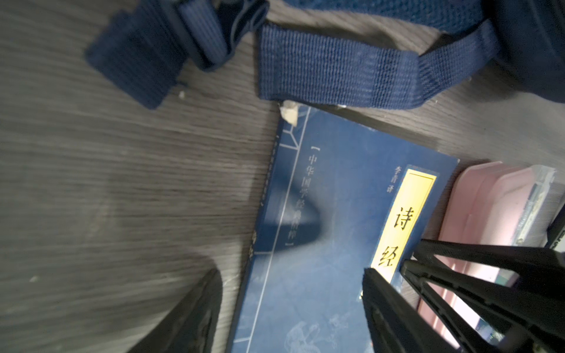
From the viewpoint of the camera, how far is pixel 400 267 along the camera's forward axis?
0.14m

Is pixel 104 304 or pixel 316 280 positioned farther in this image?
pixel 316 280

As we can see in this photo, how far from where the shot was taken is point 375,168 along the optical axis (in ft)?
0.34

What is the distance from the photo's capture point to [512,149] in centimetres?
20.8

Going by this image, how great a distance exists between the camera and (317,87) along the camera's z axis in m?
0.08

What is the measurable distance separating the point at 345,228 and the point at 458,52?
0.11 meters

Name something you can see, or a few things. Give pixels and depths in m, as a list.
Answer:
- pink pencil case [489, 208]: 0.150 m
- navy book [330, 214]: 0.100 m

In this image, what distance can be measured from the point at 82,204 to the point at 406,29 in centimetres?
15.2

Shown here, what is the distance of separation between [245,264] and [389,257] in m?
0.10

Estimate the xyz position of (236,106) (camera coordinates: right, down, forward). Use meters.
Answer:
(-0.019, -0.023, 0.075)

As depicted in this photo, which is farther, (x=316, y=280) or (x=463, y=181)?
(x=463, y=181)

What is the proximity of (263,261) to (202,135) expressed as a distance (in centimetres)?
5.8

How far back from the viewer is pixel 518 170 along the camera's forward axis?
6.15 inches

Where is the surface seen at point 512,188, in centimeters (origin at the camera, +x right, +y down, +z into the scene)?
(17.7, 1.3, 15.4)

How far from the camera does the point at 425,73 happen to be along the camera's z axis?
0.11 m

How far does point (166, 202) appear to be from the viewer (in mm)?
73

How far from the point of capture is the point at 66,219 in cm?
6.1

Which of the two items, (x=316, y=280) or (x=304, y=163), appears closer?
(x=304, y=163)
